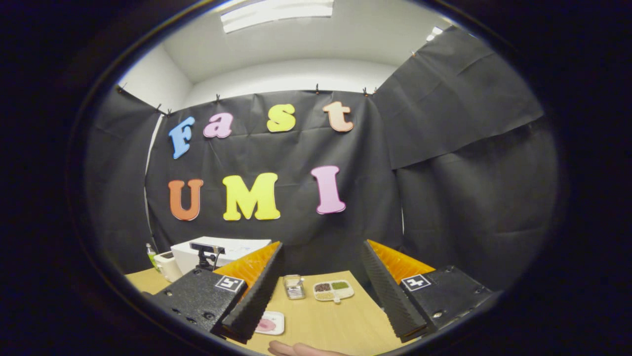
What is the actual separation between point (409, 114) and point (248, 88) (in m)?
1.315

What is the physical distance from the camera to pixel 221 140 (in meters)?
0.877

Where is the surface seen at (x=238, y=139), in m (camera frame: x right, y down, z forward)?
(-0.517, -0.313, 0.914)

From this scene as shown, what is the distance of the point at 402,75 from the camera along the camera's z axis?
71.1cm

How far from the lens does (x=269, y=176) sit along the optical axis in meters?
0.913

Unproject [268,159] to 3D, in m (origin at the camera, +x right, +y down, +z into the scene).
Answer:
(-0.297, -0.152, 0.933)

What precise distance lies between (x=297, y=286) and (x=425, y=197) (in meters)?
0.804

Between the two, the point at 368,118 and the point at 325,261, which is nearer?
the point at 325,261

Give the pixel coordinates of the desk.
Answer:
(335, 316)

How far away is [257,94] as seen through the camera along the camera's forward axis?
3.213 feet

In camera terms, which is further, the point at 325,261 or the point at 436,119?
the point at 325,261

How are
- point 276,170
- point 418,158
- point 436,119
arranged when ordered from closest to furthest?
point 436,119 → point 418,158 → point 276,170

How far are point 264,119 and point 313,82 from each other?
686mm

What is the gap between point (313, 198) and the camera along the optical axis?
0.898 meters

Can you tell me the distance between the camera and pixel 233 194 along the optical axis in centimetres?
84.4

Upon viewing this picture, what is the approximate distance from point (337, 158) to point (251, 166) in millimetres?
536

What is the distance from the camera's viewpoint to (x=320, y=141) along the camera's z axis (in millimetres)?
978

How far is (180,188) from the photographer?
73.2 centimetres
